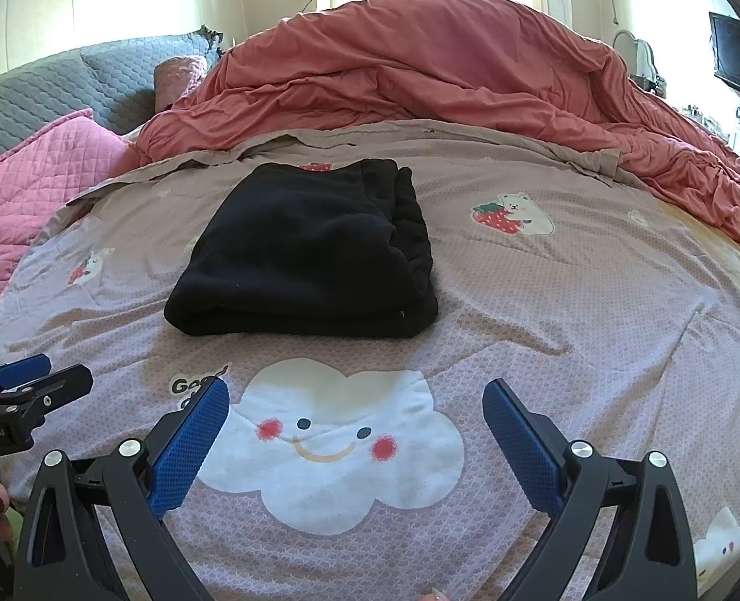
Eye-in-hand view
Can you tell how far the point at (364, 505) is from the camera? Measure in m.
0.124 m.
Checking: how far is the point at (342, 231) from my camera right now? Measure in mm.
217 mm.
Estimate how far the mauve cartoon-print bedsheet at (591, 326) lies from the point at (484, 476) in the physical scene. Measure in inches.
5.6 in.
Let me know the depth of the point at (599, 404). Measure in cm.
14.6 cm.
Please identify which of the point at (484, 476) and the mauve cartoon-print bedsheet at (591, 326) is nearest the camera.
The point at (484, 476).
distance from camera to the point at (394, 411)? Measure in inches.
6.4 in.
